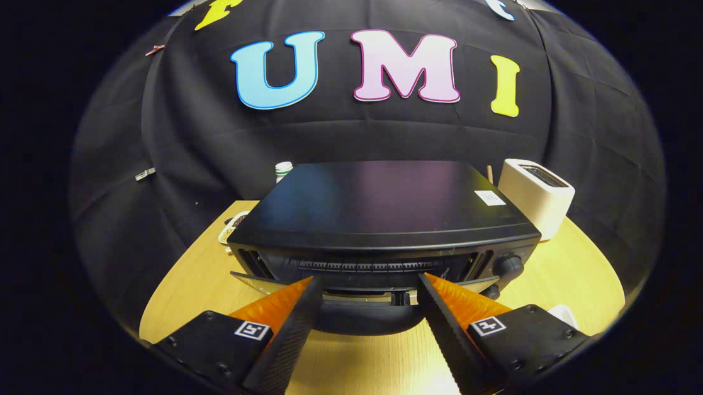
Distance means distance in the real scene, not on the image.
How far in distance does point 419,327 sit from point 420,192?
0.231 metres

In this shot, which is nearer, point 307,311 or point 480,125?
point 307,311

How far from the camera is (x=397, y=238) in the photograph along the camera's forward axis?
0.167 m

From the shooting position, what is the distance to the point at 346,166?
332 millimetres

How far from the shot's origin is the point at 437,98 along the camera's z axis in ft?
1.869

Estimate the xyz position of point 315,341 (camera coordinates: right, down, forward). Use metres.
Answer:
(-0.060, 0.244, 0.229)

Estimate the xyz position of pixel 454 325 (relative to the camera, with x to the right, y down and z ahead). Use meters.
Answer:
(0.046, 0.070, 0.069)

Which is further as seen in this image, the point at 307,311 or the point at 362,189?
the point at 362,189

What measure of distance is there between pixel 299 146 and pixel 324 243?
0.564 metres

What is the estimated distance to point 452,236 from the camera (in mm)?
160

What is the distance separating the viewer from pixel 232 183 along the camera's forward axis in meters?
0.704

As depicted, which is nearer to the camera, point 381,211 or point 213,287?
point 381,211

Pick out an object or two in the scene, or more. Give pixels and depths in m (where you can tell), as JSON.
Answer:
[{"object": "black toaster oven", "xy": [384, 212], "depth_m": 0.204}, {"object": "wooden counter", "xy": [176, 301]}]

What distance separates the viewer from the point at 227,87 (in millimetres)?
518

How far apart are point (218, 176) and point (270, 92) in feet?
1.312

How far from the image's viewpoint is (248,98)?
553 mm

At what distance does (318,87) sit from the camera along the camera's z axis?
0.556 meters

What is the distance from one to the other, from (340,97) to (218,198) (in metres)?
0.631
